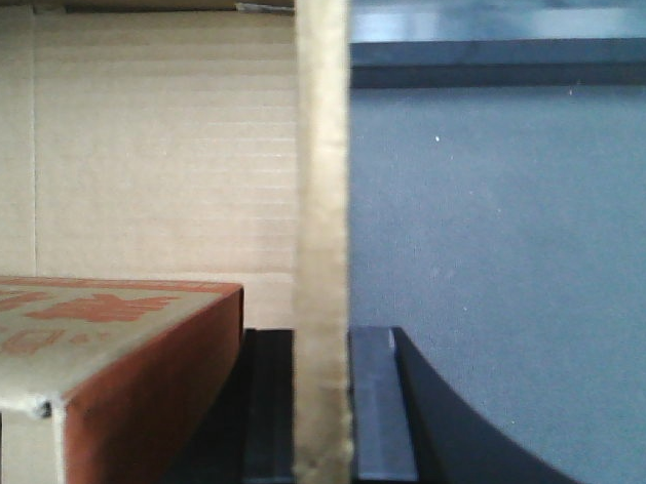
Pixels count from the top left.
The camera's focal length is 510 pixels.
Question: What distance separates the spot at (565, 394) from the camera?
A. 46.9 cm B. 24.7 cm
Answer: A

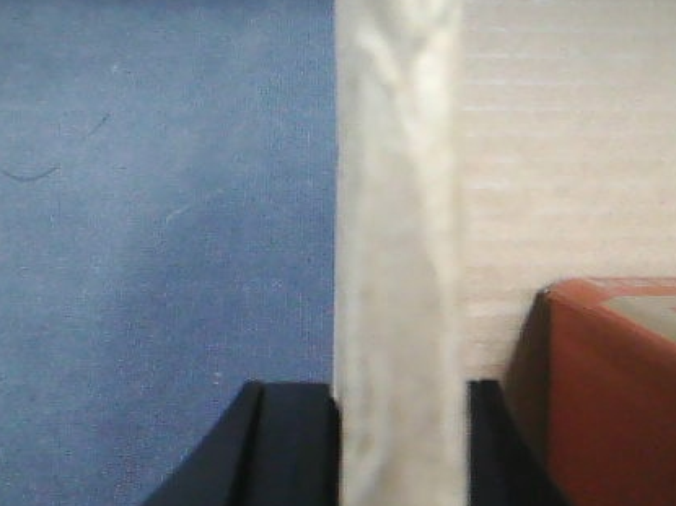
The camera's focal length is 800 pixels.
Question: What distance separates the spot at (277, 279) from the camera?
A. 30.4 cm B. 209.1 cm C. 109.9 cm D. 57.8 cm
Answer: D

